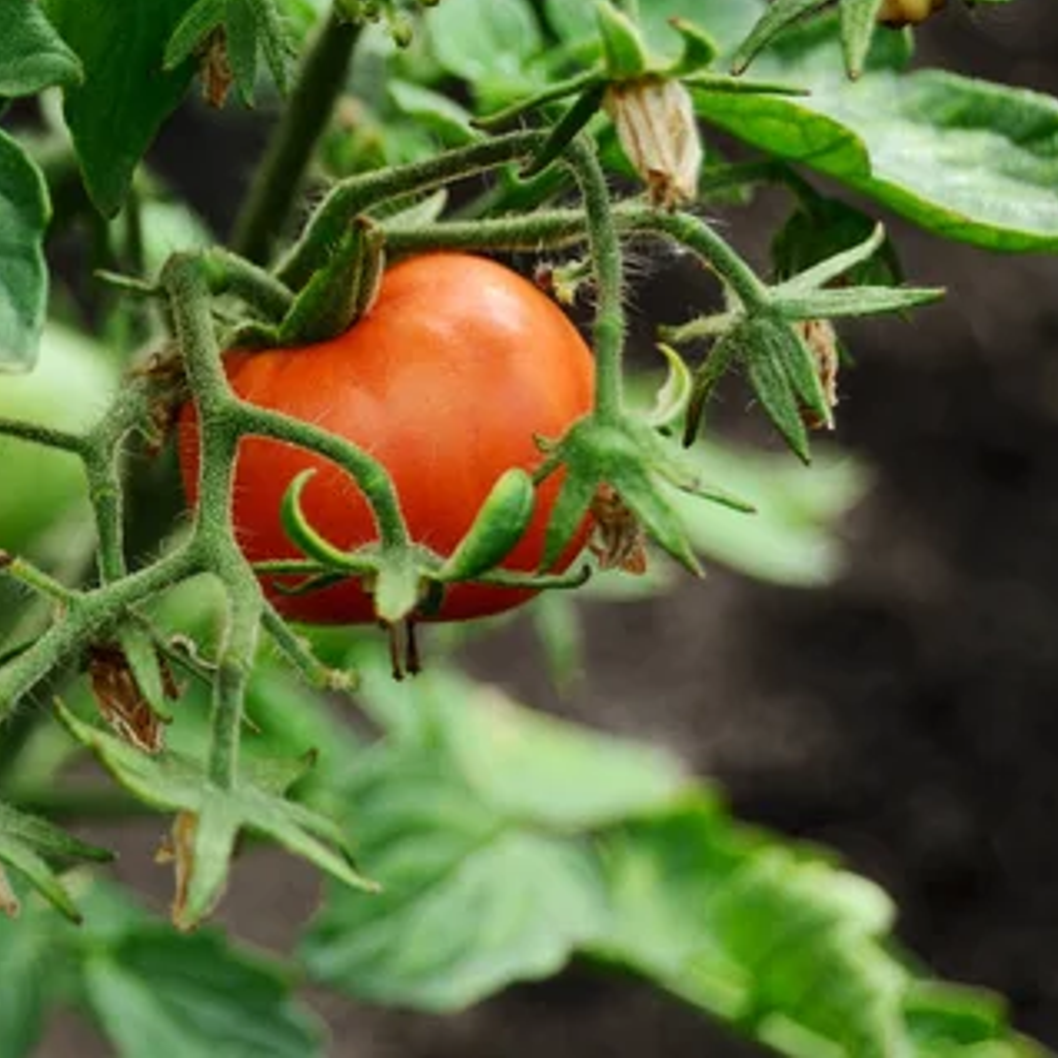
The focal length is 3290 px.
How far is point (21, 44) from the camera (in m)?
0.461
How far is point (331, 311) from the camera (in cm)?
48.6
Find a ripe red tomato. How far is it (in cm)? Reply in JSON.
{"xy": [414, 420], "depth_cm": 47.8}
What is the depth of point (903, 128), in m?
0.550
